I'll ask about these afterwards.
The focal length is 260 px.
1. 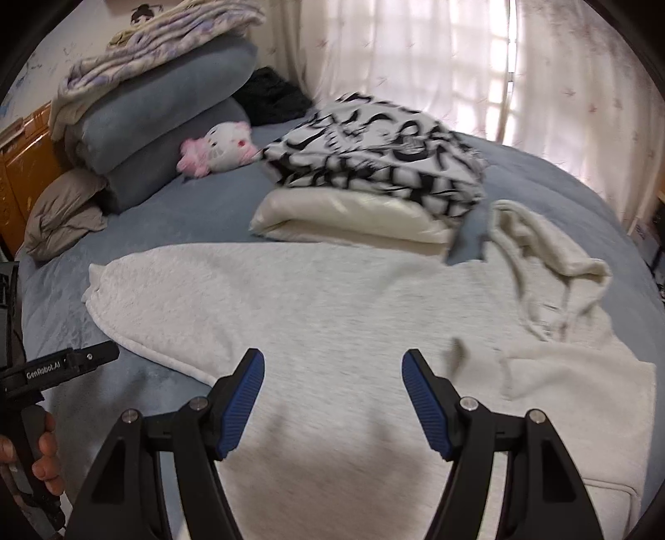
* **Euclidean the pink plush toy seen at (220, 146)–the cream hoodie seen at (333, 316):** 56.3 centimetres
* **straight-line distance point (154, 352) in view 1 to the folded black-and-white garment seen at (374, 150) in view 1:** 35.5 centimetres
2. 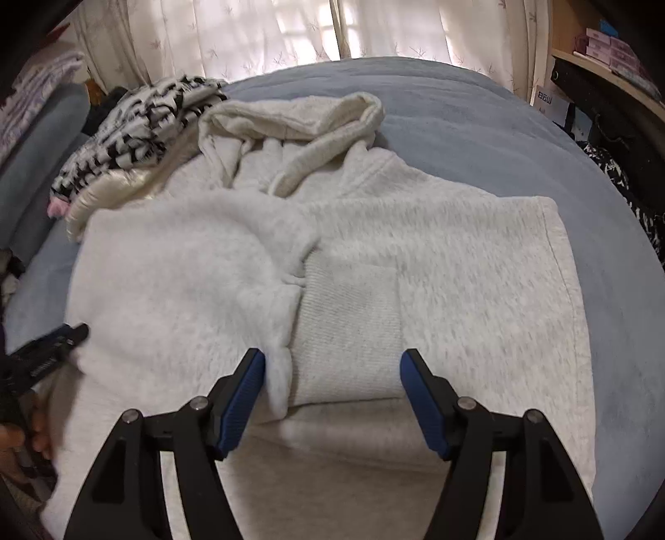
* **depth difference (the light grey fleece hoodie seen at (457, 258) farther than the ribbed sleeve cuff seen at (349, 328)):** 4.1 centimetres
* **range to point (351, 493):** 9.6 centimetres
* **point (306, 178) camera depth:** 22.8 centimetres
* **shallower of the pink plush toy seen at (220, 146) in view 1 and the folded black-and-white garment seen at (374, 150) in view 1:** The folded black-and-white garment
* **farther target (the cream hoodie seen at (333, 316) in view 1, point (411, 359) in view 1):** The cream hoodie seen at (333, 316) in view 1
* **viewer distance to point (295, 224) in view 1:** 35.7 centimetres
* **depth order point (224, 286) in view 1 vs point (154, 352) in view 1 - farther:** Point (224, 286) in view 1
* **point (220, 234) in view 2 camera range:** 17.1 centimetres
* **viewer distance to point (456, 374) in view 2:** 12.5 centimetres
